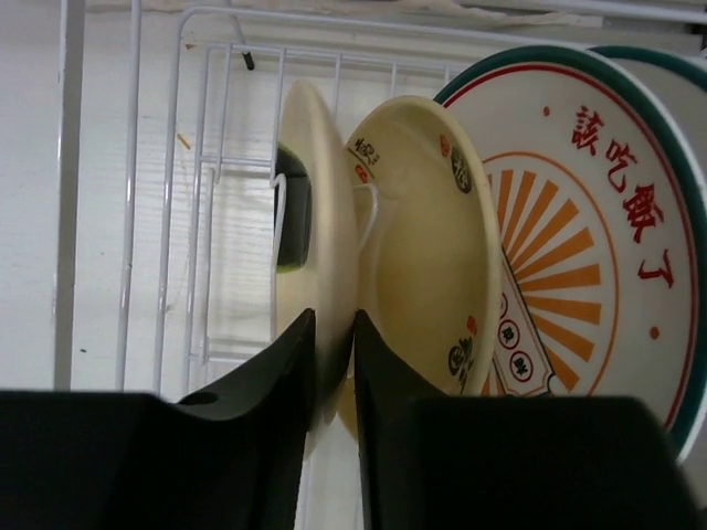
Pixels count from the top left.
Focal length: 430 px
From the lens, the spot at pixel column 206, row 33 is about 25.4 cm away.
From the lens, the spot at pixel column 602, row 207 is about 13.0 cm away.
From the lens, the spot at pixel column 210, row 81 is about 25.7 cm away.
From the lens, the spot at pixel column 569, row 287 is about 14.2 cm away.
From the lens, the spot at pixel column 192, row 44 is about 25.5 cm away.
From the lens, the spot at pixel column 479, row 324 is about 13.5 cm away.
